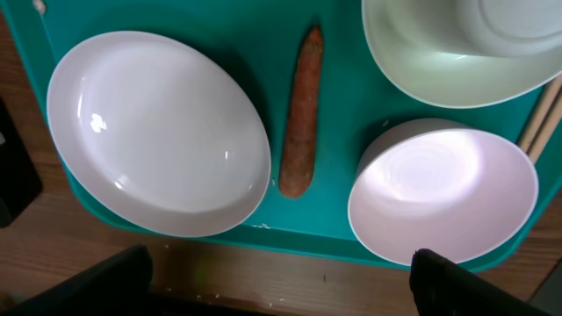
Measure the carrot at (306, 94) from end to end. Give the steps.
Real size ≈ 12.6 cm
Opposite edges: (292, 198), (317, 26)
Size in the image = √((317 - 292)² + (198 - 26)²) = 174 px
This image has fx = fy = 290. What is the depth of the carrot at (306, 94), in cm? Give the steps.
Distance = focal length · real size / size in the image = 290 · 12.6 / 174 = 21.0 cm
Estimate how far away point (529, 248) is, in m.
0.266
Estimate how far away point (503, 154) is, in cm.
18.7
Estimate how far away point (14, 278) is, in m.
0.401
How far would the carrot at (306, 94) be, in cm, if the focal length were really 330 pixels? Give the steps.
Distance = focal length · real size / size in the image = 330 · 12.6 / 174 = 23.9 cm
